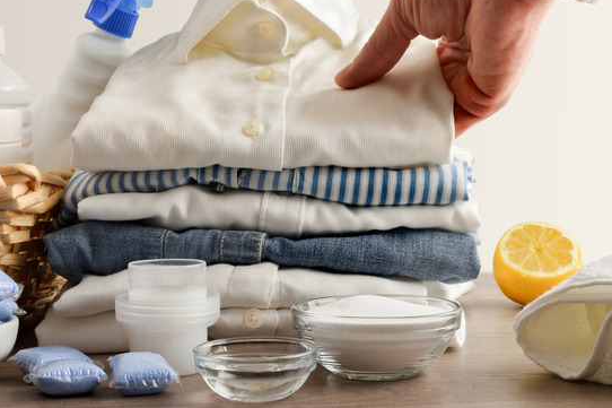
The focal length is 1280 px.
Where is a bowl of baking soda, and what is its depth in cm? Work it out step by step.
Position in the image: (377, 333)
Edges: (294, 327), (454, 331)
Size in the image = sqrt((454 - 294)^2 + (331 - 327)^2) = 160 px
Actual size ≈ 9.9 cm
Distance from the camera = focal length * actual size / size in the image = 1280 * 9.9 / 160 = 79.2 cm
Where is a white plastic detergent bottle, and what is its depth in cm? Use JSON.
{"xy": [92, 58], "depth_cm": 104.7}
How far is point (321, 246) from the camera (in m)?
0.882
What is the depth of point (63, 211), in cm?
95.0
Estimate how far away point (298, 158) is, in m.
0.894
